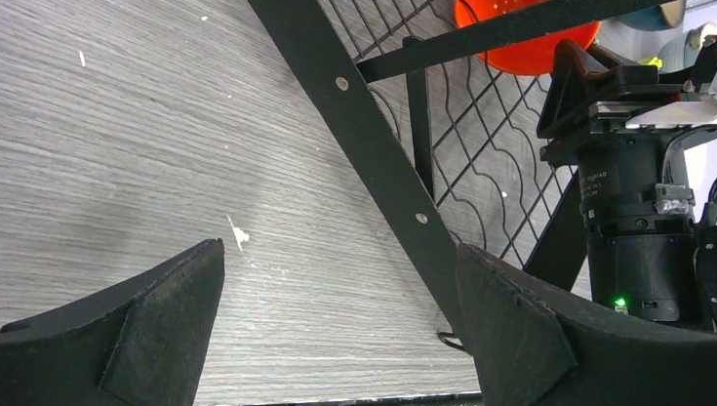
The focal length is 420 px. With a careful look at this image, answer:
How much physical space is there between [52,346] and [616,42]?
28.53 inches

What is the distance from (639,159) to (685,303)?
0.267ft

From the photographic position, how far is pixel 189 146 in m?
0.231

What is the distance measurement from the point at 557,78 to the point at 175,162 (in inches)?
10.82

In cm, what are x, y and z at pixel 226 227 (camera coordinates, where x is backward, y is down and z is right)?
(-24.4, 1.5, -7.7)

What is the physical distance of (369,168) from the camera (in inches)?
10.39

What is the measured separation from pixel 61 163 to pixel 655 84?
0.306 meters

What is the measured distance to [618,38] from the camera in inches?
23.99

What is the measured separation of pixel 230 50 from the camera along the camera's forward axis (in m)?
0.247

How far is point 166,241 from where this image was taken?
8.80 inches

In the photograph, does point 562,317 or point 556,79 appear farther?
point 556,79

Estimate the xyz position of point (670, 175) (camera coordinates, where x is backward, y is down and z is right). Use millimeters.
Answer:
(-243, -16, 178)

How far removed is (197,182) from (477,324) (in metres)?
0.173

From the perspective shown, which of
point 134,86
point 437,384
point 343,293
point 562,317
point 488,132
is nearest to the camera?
point 562,317

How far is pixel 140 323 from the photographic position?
0.285ft

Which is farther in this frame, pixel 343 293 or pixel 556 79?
pixel 556 79

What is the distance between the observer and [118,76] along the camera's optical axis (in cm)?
20.9

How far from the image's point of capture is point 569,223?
0.421 m

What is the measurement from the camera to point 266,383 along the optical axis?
10.24 inches

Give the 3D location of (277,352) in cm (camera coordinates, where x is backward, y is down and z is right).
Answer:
(-26.5, 9.5, -5.1)

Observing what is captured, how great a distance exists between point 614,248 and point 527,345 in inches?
7.42

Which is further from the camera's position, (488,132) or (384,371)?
(488,132)

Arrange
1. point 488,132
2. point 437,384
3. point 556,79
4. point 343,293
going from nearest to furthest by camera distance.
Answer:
1. point 343,293
2. point 556,79
3. point 437,384
4. point 488,132
